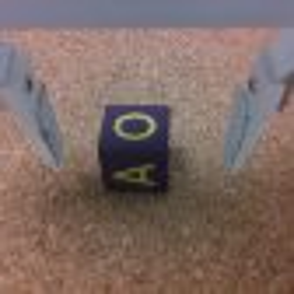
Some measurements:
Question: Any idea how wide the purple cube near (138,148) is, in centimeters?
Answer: Approximately 2.9 cm

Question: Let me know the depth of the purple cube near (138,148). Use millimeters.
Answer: Approximately 160 mm

